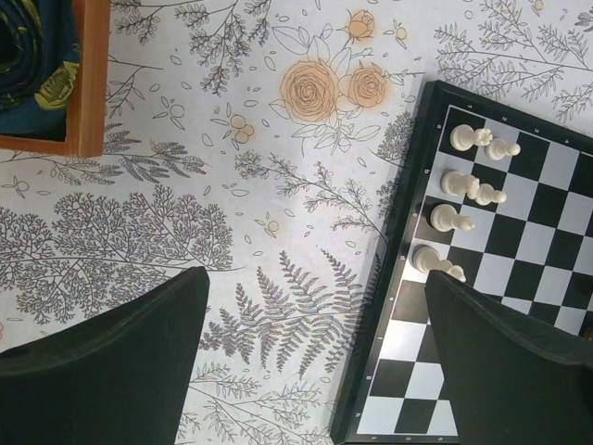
Is the small cream pawn @ column 446, row 220 still farther away than 0.2 m along the line the tool tip is pointing? True or false? false
Estimate how much forward motion is left before the fingertips draw even with the board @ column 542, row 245. Tell me briefly. Close to 0.114 m.
Compared with the jaws, is the board on the left or the right? Tell me briefly. Going by the photo, right.
Which direction, left or right, aligns the end effector with the small cream pawn @ column 446, row 220? Tell me briefly. Right, no doubt.
